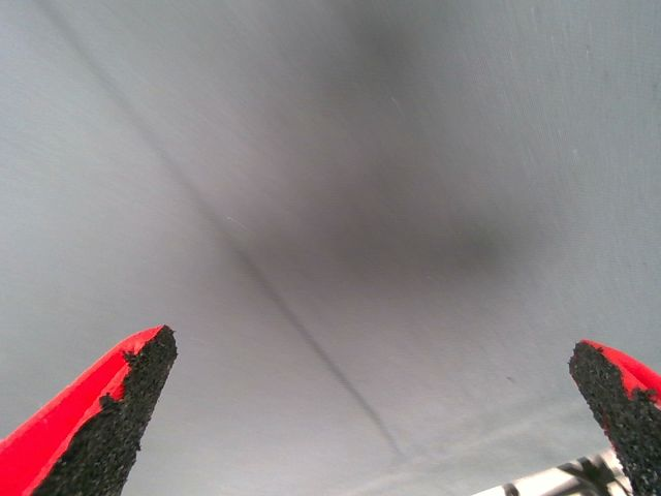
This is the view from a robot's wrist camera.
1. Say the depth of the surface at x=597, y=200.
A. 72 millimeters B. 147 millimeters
B
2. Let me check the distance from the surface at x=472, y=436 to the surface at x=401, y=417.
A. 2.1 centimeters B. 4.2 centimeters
B
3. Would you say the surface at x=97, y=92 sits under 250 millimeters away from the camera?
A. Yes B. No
A
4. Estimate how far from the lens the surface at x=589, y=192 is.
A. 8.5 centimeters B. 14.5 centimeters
B
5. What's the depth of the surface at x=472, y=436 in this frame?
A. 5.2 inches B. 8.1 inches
B
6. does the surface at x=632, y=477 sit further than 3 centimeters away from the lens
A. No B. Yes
B
